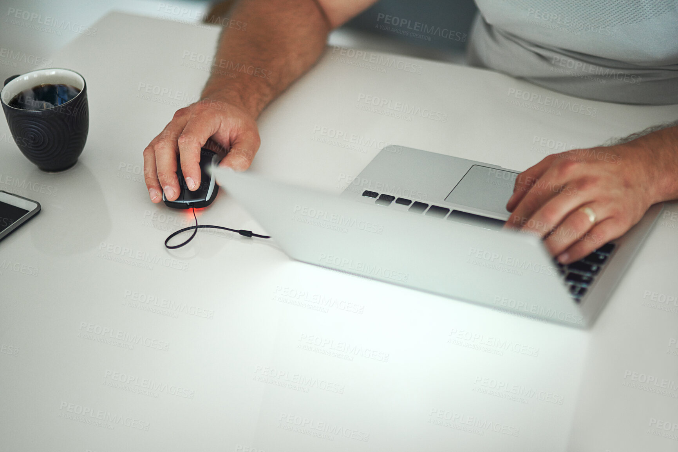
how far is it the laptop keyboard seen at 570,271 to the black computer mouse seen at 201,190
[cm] 33.7 cm
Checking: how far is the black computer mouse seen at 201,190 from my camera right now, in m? 0.663 m
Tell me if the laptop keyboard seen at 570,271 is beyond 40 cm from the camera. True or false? true
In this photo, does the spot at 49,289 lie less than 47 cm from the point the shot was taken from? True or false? false
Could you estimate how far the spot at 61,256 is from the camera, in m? 0.618 m
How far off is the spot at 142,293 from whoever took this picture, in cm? 59.4 cm
